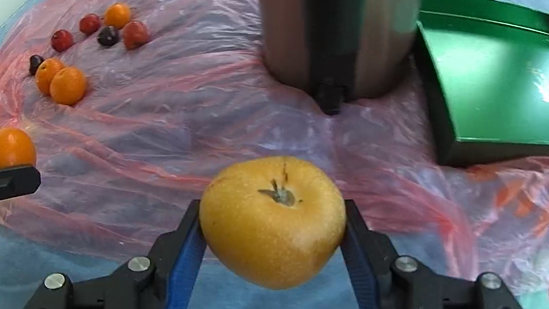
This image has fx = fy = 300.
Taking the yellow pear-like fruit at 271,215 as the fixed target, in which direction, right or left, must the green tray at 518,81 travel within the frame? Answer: Left
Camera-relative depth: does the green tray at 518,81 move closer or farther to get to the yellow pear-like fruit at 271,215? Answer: Closer
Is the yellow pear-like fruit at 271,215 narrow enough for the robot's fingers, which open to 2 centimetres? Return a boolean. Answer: False
